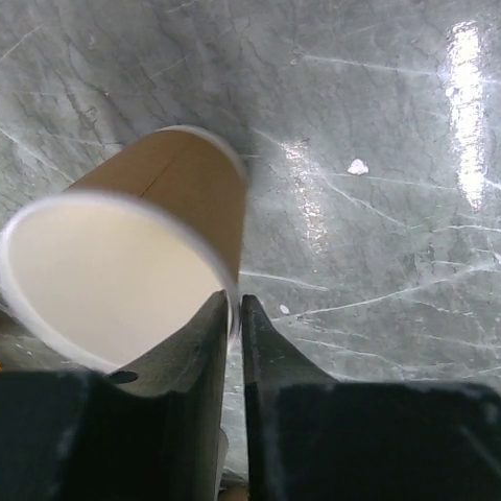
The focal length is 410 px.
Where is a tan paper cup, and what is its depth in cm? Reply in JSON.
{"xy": [108, 263], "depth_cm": 16.9}
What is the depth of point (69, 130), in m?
0.214
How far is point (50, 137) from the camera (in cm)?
21.8
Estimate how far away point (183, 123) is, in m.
0.202
